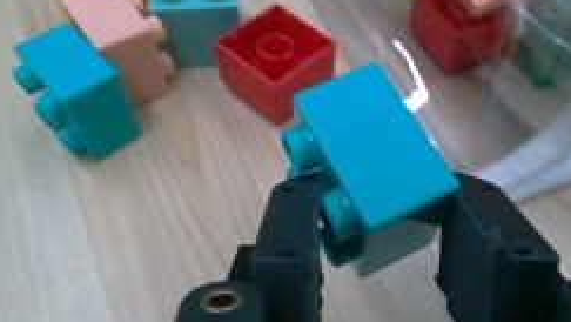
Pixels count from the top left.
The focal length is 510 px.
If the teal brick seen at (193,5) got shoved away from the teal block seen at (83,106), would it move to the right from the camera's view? Yes
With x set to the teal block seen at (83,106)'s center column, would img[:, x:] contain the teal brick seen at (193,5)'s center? Yes
